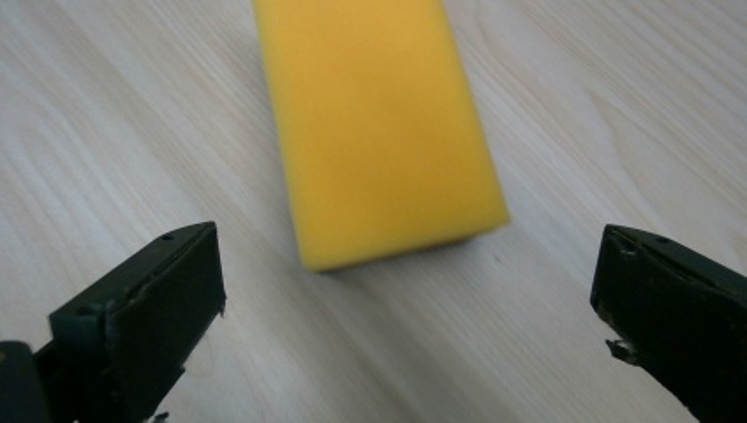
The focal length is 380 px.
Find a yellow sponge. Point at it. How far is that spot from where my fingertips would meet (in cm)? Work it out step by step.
Where the fingertips would meet: at (403, 233), depth ≈ 11.2 cm
Yellow sponge: at (395, 192), depth ≈ 11.7 cm
Ahead = object depth − fingertip depth = 11.7 − 11.2 = 0.5 cm
Right of the fingertips ≈ -0.2 cm
Down from the fingertips ≈ -1.2 cm
Total distance = √(ahead² + right² + down²) = √(0.5² + (-0.2)² + (-1.2)²) = 1.3 cm
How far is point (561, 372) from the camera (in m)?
0.15
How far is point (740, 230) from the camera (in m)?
0.16
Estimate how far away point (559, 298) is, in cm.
15.2
